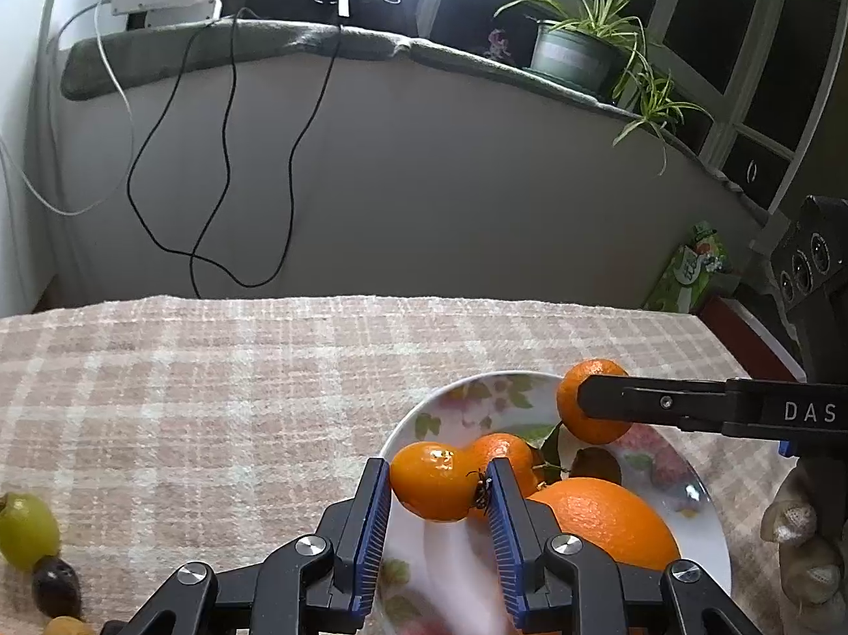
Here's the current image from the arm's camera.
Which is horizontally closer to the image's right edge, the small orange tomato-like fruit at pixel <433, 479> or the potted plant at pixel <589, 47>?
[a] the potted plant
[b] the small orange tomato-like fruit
a
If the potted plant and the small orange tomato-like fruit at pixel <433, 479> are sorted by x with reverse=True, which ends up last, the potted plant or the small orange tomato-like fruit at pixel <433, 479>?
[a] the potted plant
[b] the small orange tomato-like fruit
b
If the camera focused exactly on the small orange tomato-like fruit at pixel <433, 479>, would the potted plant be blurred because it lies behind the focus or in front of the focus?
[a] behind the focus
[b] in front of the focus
a
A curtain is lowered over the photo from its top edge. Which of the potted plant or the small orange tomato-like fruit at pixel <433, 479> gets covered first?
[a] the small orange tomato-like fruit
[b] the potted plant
b
